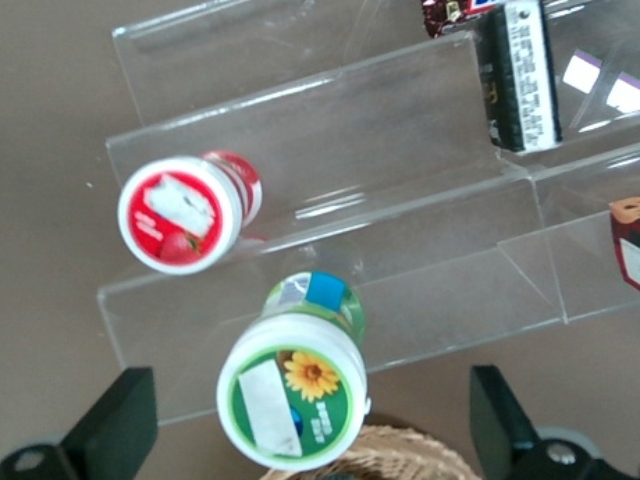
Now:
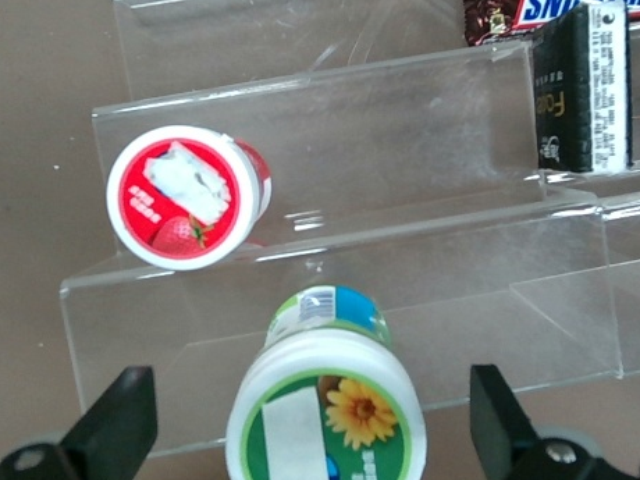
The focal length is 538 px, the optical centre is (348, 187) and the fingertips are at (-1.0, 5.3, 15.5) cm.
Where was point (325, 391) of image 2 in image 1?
[282, 361]
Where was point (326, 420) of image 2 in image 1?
[286, 383]
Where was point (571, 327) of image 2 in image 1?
[518, 285]
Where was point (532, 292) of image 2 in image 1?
[479, 259]
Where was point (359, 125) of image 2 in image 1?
[334, 124]
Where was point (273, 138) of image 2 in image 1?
[259, 146]
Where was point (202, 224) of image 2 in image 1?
[195, 237]
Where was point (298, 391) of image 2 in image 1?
[263, 363]
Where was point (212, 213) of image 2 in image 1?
[201, 227]
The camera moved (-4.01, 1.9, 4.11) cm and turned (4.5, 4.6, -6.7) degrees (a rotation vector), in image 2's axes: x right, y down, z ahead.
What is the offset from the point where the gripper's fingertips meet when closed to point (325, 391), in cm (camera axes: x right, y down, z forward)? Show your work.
Match in image 1: (282, 361)
Lens distortion: small
With the camera's turn undone = (282, 361) rotated by (-4.5, -4.6, 6.7) degrees = (212, 400)
Shift in x = 212 - 325 = -113 px
Pixels from centre = 212 - 348 = -136 px
Depth = (focal length * move right - pixels from centre * move ahead) / shift = (538 * (-4.01) - (-136) * 4.11) / (-113) = (-2157.38 - (-558.96)) / (-113) = -1598.42 / (-113) = 14.1 cm
Right of the camera = (x - centre x) * depth / focal length = (325 - 348) * 14.1 / 538 = -0.6 cm
Down from the camera = (y - centre y) * depth / focal length = (391 - 187) * 14.1 / 538 = 5.3 cm
Offset = (right, down, depth) - fingertips = (-0.6, 5.3, 14.1) - (-1.0, 5.3, 15.5) = (0.4, 0.0, -1.4) cm
Would closing now pinch that exact spot? yes
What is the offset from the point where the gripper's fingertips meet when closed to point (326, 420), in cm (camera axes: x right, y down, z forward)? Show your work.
Match in image 1: (286, 383)
Lens distortion: small
With the camera's turn undone = (286, 383) rotated by (-4.5, -4.6, 6.7) degrees = (213, 424)
Shift in x = 213 - 326 = -113 px
Pixels from centre = 213 - 348 = -135 px
Depth = (focal length * move right - pixels from centre * move ahead) / shift = (538 * (-4.01) - (-135) * 4.11) / (-113) = (-2157.38 - (-554.85)) / (-113) = -1602.53 / (-113) = 14.2 cm
Right of the camera = (x - centre x) * depth / focal length = (326 - 348) * 14.2 / 538 = -0.6 cm
Down from the camera = (y - centre y) * depth / focal length = (420 - 187) * 14.2 / 538 = 6.1 cm
Offset = (right, down, depth) - fingertips = (-0.6, 6.1, 14.2) - (-1.0, 5.3, 15.5) = (0.4, 0.8, -1.3) cm
Would closing now pinch that exact spot? yes
